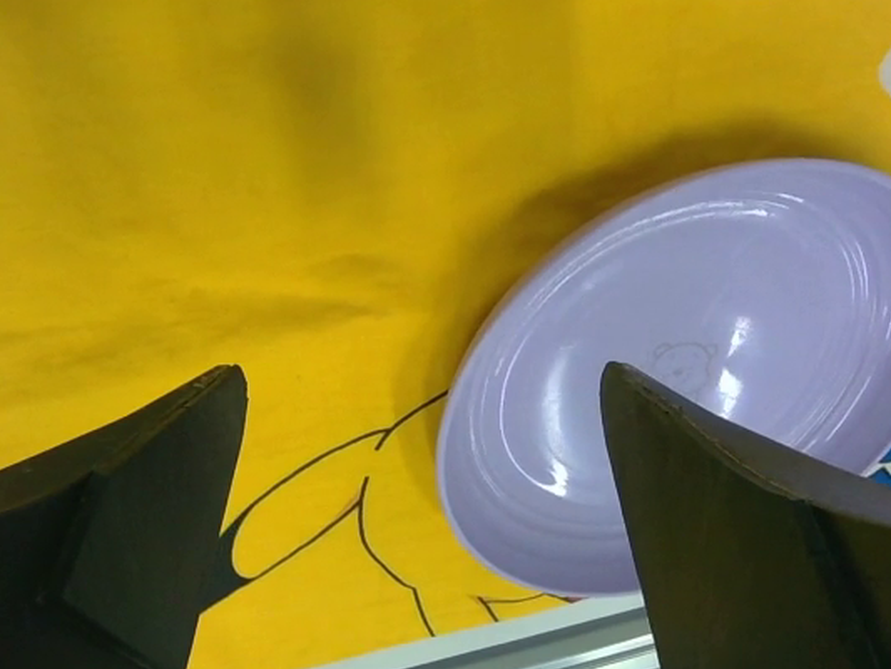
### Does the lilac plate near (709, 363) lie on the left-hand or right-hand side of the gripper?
right

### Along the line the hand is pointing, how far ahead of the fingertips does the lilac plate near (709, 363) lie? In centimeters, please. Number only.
6.4

